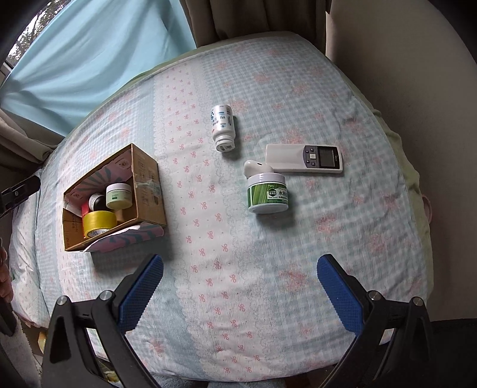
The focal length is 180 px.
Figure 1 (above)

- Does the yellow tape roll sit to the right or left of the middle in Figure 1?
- Left.
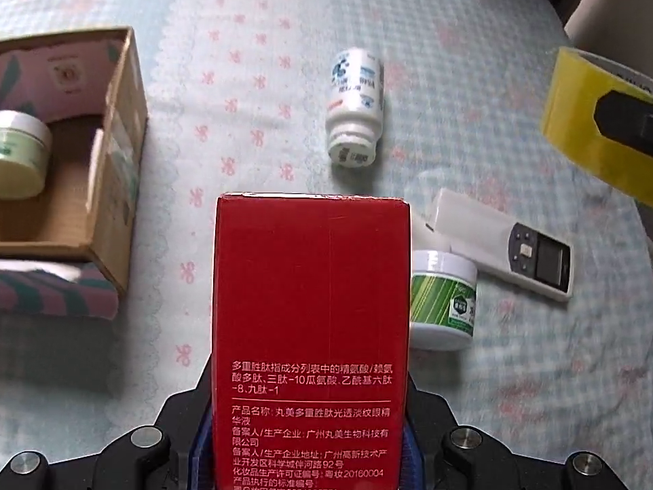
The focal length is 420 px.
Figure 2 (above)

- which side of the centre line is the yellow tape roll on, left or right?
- Right.
